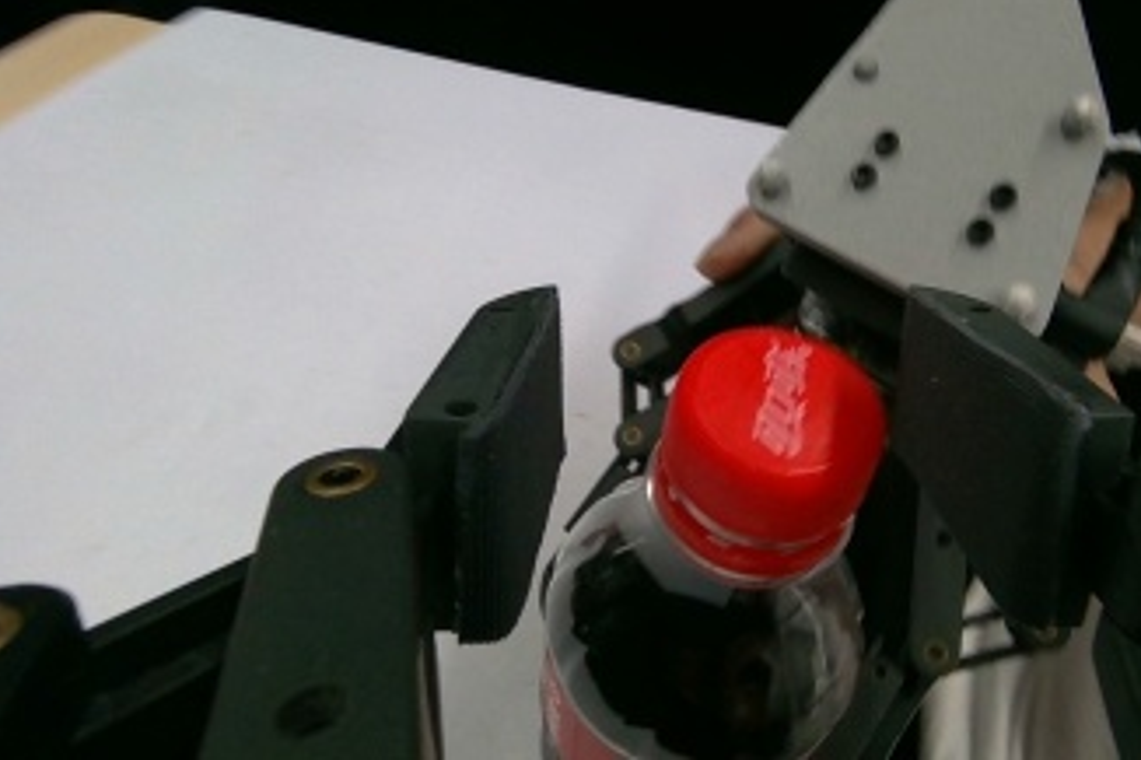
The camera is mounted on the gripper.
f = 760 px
If a printer prints this photo starting from its bottom edge, which of the red cap at (x=771, y=432) or the small cola bottle at (x=701, y=597) gets printed first?
The small cola bottle

In OpenGL-style texture coordinates with v = 0 at the bottom of the image, which has the smaller v, the red cap at (x=771, y=432) or the small cola bottle at (x=701, y=597)?
The small cola bottle

